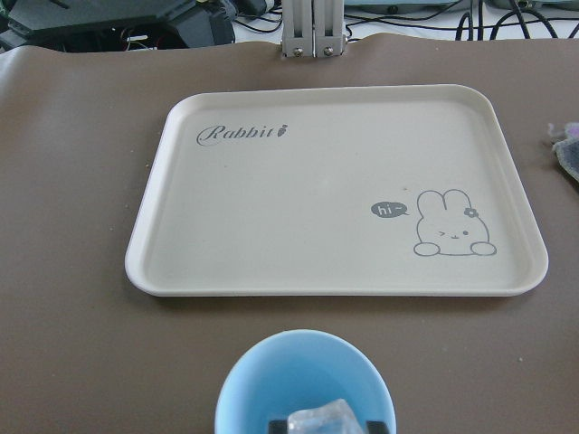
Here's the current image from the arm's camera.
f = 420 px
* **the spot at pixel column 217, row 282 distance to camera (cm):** 31.1
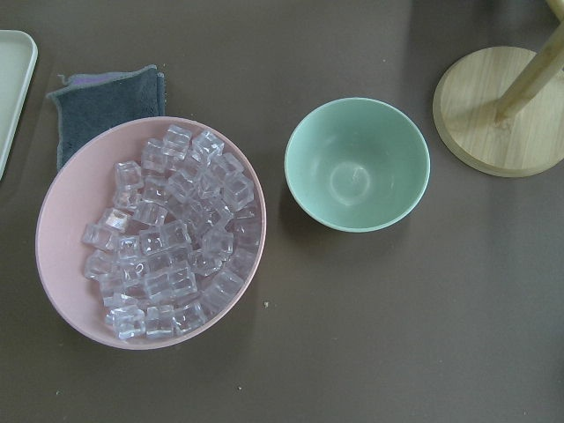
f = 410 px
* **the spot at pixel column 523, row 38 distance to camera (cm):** 46.3
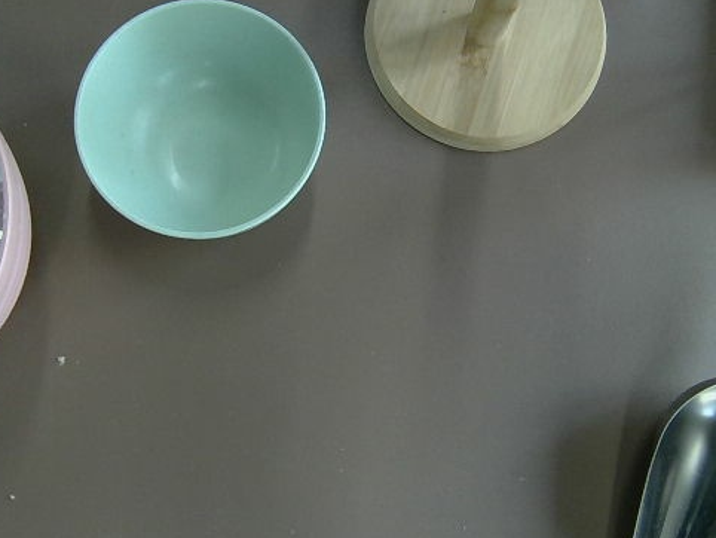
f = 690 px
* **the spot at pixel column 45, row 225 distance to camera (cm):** 41.4
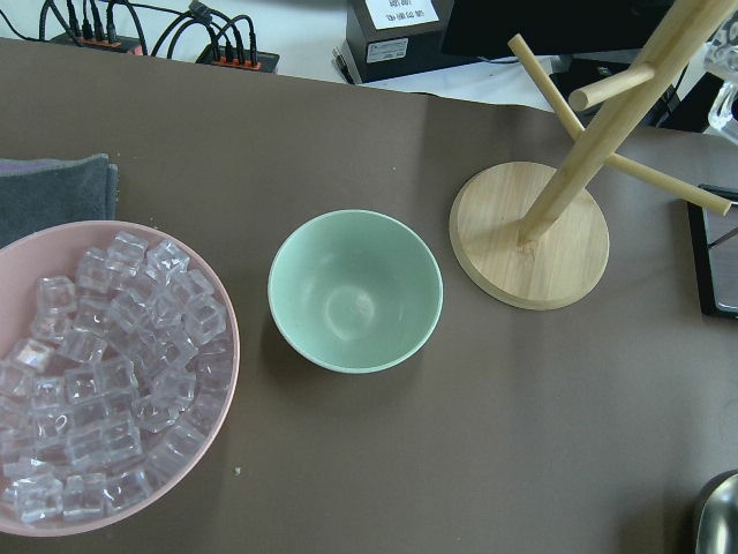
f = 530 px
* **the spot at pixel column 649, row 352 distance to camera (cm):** 47.1
